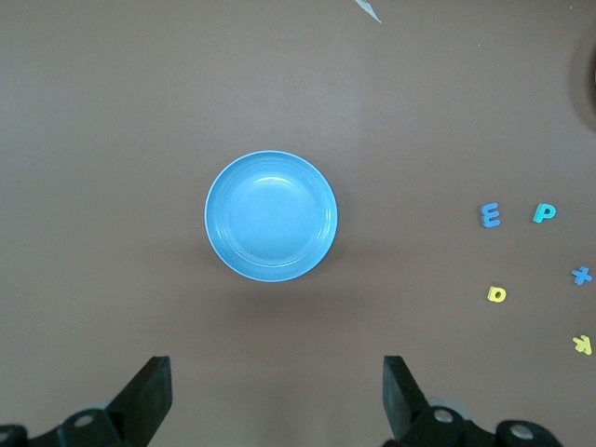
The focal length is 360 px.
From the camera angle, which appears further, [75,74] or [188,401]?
[188,401]

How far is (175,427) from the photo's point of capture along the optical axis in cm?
61.8

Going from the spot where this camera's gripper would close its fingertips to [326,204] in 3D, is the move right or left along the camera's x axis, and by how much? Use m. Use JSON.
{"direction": "right", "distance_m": 0.049}

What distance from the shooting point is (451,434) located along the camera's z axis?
9.7cm

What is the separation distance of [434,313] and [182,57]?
555 millimetres

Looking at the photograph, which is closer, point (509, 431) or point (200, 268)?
point (509, 431)

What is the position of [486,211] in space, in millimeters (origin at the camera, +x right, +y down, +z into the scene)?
(288, -25, 557)

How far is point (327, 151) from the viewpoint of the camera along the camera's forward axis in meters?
0.55

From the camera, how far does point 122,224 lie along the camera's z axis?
1.838 ft

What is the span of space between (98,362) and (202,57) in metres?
0.52

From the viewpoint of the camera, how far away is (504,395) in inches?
24.24

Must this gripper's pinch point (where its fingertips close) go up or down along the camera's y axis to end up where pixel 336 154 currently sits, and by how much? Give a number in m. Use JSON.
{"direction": "up", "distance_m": 0.174}

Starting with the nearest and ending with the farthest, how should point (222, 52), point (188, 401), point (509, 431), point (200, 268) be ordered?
point (509, 431) → point (222, 52) → point (200, 268) → point (188, 401)

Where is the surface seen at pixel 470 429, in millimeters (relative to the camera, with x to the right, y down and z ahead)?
(48, 57, 101)

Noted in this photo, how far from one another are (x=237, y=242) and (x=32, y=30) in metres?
0.42

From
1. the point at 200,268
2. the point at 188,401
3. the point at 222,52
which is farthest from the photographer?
the point at 188,401

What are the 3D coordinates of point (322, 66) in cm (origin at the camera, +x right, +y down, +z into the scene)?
(3.2, -23.6, 52.7)

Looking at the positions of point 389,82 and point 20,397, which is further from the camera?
point 20,397

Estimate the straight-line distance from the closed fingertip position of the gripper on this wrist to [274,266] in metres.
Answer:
0.40

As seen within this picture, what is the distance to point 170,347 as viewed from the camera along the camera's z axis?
59.3 cm

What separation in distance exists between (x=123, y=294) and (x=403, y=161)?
0.49 m

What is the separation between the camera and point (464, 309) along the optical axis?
1.934 feet

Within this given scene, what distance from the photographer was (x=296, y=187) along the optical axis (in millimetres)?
548

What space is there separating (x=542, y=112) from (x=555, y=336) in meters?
0.37

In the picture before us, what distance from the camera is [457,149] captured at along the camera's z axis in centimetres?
54.8

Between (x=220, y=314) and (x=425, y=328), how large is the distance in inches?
13.26

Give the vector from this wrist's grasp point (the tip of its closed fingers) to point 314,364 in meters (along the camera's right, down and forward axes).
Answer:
(0.033, 0.166, 0.437)
